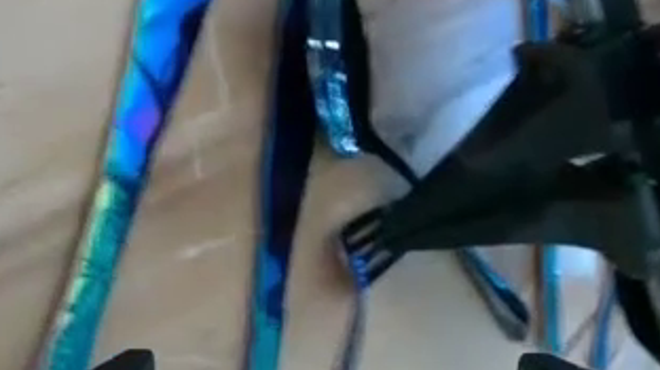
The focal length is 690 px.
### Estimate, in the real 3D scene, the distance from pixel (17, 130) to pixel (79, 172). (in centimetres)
1.7 cm

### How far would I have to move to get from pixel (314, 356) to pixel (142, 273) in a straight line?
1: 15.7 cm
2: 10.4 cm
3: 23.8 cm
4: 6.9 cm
4

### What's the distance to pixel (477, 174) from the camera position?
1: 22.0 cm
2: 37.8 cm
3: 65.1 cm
1

